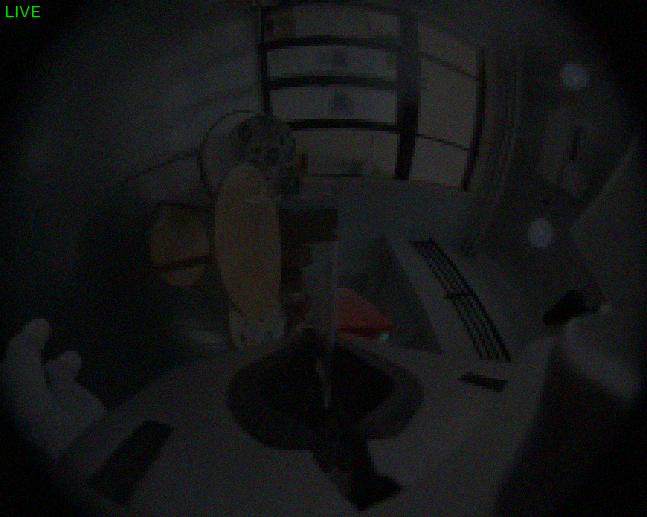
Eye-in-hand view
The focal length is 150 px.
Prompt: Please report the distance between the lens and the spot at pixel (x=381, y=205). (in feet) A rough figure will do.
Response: 9

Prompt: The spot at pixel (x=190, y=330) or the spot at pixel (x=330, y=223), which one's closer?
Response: spot at pixel (x=190, y=330)

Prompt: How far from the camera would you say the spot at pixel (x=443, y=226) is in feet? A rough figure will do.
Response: 9

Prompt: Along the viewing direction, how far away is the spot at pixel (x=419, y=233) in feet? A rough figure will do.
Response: 10

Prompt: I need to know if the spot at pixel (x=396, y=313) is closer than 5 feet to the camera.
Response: No

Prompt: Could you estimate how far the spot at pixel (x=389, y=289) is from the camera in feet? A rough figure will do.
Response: 11

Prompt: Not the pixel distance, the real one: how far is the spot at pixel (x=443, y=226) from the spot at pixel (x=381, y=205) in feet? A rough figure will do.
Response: 5

